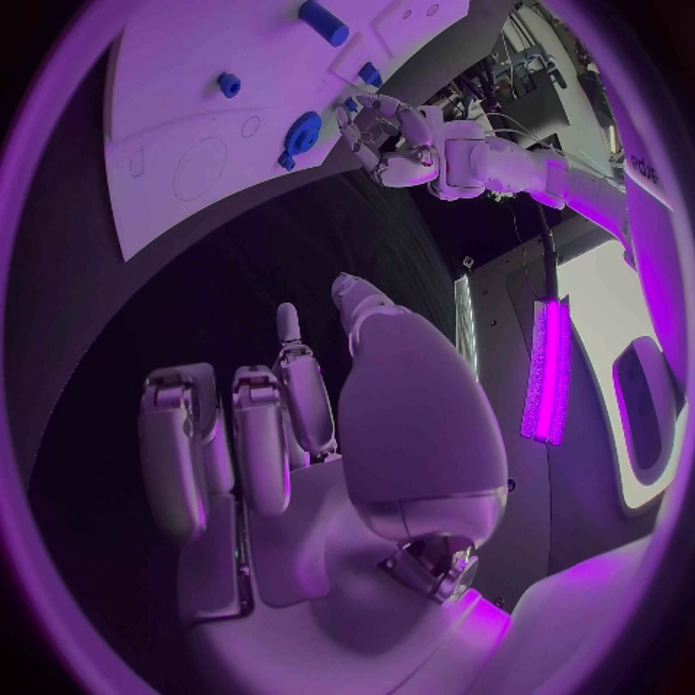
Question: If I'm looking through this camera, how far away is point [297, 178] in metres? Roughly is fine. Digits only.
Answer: 0.4

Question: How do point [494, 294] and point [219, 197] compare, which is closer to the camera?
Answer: point [219, 197]

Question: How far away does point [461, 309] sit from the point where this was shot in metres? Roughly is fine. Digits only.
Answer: 2.6

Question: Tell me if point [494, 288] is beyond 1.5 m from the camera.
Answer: Yes

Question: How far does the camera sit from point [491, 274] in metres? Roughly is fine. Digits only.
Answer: 2.4

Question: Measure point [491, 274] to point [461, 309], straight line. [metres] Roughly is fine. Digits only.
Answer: 0.7

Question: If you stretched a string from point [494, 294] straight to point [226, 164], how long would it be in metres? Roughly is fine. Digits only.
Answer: 3.0

